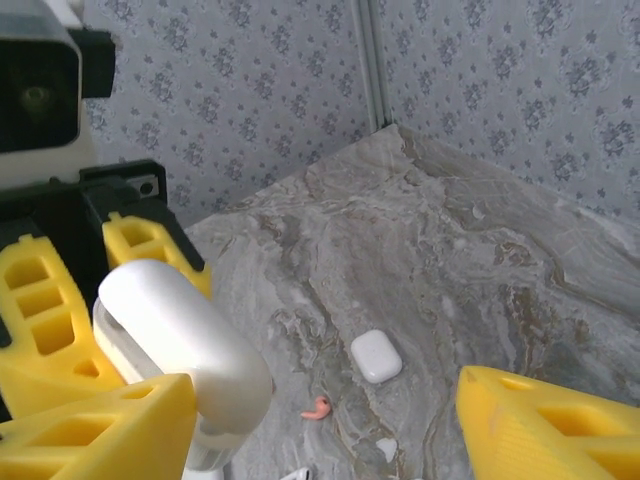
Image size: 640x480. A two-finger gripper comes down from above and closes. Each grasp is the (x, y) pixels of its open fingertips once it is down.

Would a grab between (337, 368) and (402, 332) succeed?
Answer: Yes

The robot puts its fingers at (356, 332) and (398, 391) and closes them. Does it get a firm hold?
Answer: Yes

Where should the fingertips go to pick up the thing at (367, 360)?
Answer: [[350, 371], [402, 347]]

